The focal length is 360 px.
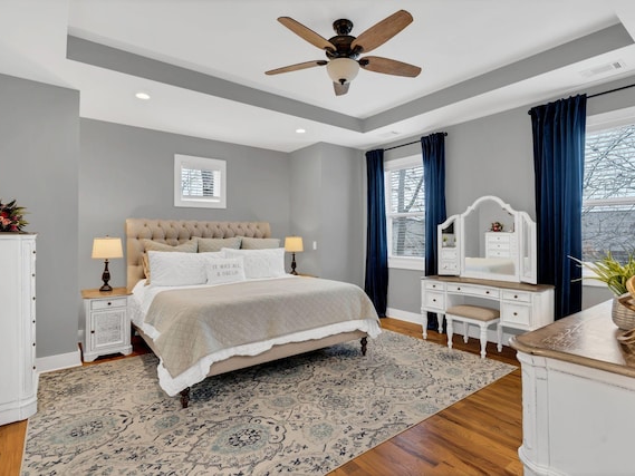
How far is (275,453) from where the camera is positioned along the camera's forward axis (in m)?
2.09

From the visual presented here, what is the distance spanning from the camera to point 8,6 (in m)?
2.20

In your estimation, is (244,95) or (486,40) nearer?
(486,40)

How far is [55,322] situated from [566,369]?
155 inches

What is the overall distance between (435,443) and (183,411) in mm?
1731

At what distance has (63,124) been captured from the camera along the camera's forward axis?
3360mm

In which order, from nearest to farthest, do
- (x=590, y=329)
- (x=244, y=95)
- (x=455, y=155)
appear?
(x=590, y=329) < (x=244, y=95) < (x=455, y=155)

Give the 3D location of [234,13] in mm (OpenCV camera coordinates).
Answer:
(-590, -1607, 2570)

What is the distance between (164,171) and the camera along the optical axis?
475 centimetres

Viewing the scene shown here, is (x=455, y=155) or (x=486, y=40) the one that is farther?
(x=455, y=155)

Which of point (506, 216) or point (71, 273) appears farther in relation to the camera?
point (506, 216)

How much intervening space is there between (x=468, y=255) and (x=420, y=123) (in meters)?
1.77

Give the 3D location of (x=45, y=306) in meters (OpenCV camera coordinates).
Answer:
(-2.48, 0.62, 3.29)

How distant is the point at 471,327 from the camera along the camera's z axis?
438cm

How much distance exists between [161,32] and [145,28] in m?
0.11

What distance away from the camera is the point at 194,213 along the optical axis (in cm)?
499

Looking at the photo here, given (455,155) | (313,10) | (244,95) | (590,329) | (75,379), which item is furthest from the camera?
(455,155)

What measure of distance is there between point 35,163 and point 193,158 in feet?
6.42

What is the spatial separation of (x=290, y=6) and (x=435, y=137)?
278cm

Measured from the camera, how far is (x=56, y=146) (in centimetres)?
333

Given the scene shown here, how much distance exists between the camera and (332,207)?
545 centimetres

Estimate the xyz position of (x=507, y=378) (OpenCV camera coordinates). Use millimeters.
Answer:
(1678, 1243, 3131)

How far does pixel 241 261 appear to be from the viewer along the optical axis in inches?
166
